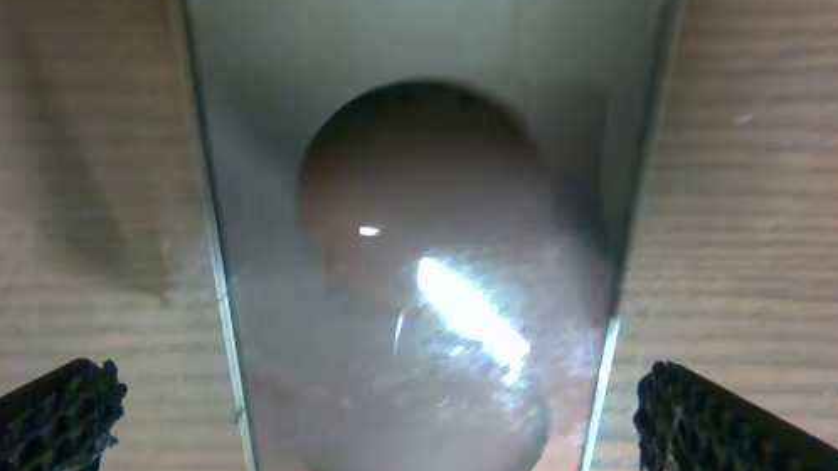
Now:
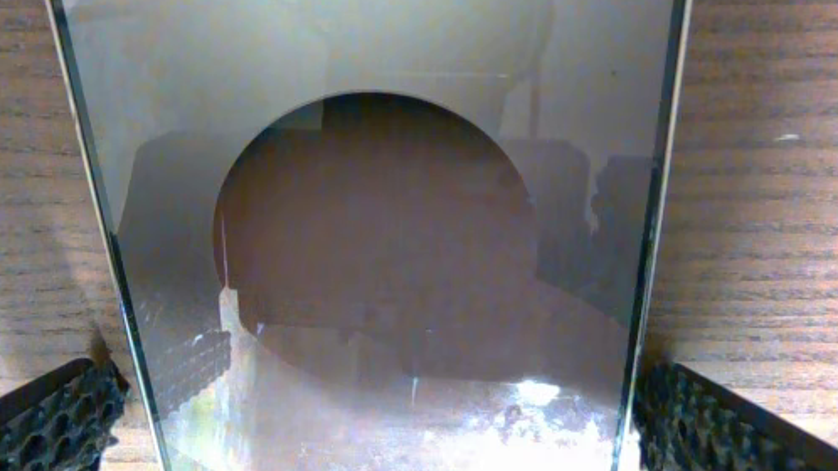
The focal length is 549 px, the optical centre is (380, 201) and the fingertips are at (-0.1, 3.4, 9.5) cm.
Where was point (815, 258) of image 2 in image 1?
[759, 215]
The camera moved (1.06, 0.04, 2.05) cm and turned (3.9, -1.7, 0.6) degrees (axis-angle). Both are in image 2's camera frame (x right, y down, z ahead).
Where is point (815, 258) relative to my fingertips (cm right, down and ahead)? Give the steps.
Match in image 1: (759, 215)
Lens distortion: small
Without the rotation = (759, 215) rotated by (-3.9, 1.7, -0.6) degrees = (785, 249)
Parallax in x = 785 - 815 = -30 px
Pixels from centre = 785 - 380 = 405 px
Depth = (focal length · move right - pixels from centre · move ahead) / parallax = (549 · 1.06 - 405 · 2.05) / (-30) = (581.94 - 830.25) / (-30) = -248.31 / (-30) = 8.3 cm
Right of the camera ≈ 6.7 cm
Down from the camera ≈ 0.9 cm
Offset = (right, down, depth) - fingertips = (6.7, 0.9, 8.3) - (-0.1, 3.4, 9.5) = (6.8, -2.5, -1.2) cm
Would the fingertips close on that exact spot? no
